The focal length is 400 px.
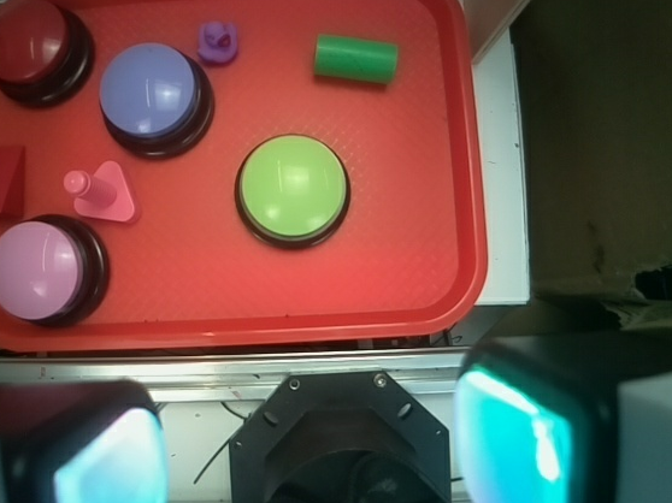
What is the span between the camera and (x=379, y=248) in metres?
0.30

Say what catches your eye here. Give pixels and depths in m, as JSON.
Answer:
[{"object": "green button", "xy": [290, 188], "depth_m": 0.276}, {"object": "red tray", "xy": [305, 307], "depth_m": 0.295}, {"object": "small dark green cylinder", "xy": [354, 59], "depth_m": 0.295}]

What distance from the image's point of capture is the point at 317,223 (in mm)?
277

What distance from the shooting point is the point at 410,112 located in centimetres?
31.5

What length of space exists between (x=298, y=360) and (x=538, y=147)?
25.3 centimetres

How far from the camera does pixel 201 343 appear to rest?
277 mm

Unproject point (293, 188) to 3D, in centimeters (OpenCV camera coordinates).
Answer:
(-2.9, -4.4, 27.6)

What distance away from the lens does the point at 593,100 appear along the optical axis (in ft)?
0.92

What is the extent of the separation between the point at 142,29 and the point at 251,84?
0.10 metres

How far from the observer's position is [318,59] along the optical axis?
29.5 cm

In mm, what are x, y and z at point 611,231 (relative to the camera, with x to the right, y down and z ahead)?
(189, -14, 274)

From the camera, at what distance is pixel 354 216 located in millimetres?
304

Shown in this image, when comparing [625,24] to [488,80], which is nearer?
[625,24]

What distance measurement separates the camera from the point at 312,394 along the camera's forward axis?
0.26 m

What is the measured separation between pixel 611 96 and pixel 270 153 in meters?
0.23

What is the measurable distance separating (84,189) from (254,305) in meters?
0.14
